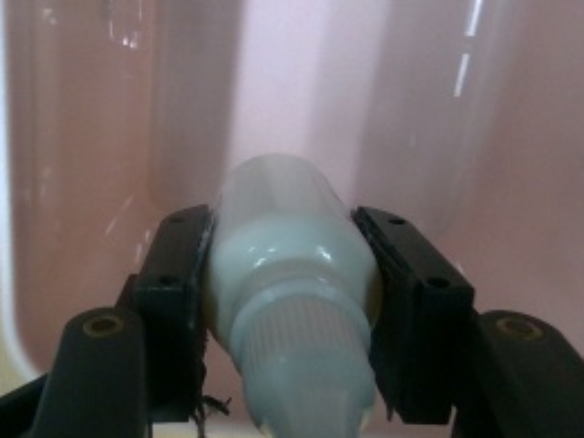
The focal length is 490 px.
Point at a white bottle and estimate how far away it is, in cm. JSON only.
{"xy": [295, 295], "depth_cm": 7.4}
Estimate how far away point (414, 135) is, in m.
0.212
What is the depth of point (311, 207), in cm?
8.6
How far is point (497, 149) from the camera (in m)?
0.210
